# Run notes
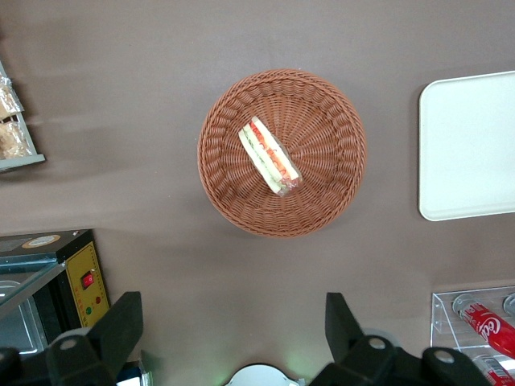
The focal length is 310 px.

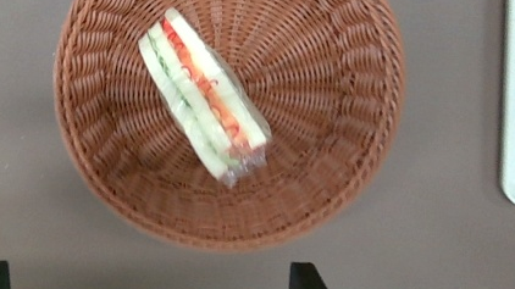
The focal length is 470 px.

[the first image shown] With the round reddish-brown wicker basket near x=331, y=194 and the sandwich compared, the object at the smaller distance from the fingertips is the sandwich.
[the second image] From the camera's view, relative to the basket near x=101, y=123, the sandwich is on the right.
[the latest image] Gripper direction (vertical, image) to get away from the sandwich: down.
